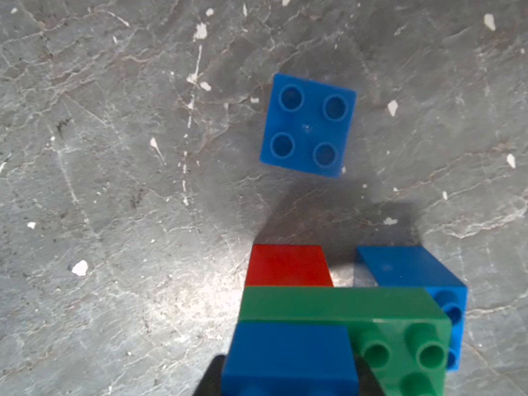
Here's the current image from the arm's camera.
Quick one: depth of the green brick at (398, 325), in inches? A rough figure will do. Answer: ~4 in
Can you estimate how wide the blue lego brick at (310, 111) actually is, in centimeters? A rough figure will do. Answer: ~3 cm
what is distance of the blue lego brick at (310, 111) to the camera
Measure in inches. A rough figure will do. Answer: ~5 in
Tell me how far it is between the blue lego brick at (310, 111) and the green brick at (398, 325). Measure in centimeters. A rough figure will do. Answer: ~7 cm
